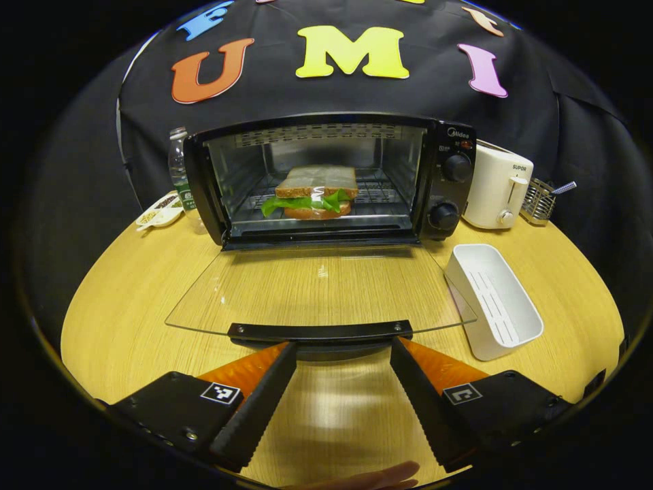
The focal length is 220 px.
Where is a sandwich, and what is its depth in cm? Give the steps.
Pixel: (315, 192)
Edges: (275, 192), (358, 192)
Span in pixels = 358 − 275 = 83 px
Actual span ≈ 10.2 cm
Depth = focal length × actual span / span in pixels = 220 × 10.2 / 83 = 27.0 cm
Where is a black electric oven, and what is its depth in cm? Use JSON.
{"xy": [409, 152], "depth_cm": 24.4}
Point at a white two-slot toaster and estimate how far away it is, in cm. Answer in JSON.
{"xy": [503, 169], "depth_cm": 24.3}
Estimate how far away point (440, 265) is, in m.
0.27
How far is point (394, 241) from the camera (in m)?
0.28
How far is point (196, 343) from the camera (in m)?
0.18
